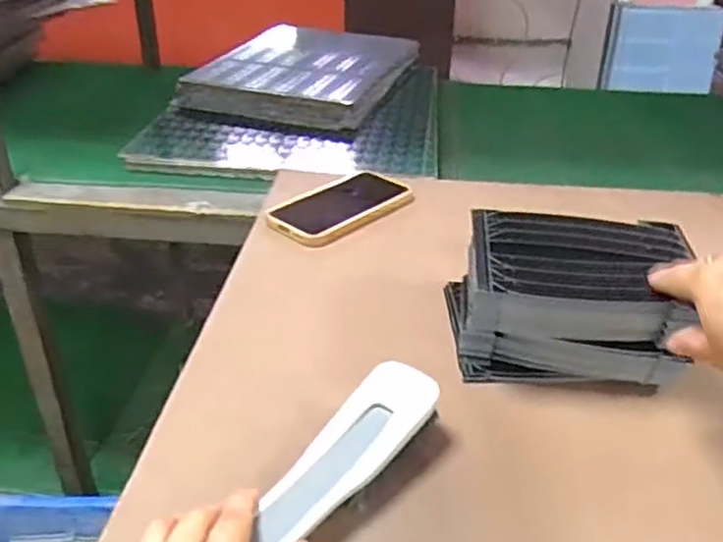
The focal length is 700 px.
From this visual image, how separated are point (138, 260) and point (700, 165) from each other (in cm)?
146.7

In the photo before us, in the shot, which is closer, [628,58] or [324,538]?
[324,538]

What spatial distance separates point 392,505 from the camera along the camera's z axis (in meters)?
0.426

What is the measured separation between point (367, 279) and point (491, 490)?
244 mm

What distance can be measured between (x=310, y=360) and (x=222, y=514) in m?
0.186

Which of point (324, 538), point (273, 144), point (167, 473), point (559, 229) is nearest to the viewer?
point (324, 538)

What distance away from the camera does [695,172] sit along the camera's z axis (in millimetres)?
1049

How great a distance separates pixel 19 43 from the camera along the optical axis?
130.7 cm

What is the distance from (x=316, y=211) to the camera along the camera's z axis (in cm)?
73.7

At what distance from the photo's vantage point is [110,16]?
4.795 ft

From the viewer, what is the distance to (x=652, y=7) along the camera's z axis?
241.7 cm

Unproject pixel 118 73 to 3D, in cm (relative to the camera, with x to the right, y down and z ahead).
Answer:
(-47.8, -38.9, 136.9)

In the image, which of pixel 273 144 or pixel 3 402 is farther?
pixel 3 402

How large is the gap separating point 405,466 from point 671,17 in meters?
2.435

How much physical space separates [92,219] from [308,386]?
47.4 centimetres

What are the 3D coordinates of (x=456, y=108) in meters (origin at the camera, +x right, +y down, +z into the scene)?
(0.161, -0.276, 1.182)

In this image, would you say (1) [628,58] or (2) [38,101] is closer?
(2) [38,101]

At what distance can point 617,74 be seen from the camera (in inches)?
99.67

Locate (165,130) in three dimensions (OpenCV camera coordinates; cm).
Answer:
(-28.4, -20.4, 100.9)

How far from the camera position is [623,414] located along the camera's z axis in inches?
19.94

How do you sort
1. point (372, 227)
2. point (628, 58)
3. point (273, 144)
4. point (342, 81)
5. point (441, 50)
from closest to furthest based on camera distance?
point (372, 227) → point (273, 144) → point (342, 81) → point (441, 50) → point (628, 58)

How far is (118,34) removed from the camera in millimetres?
1488

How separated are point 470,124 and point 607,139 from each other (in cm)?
22.1
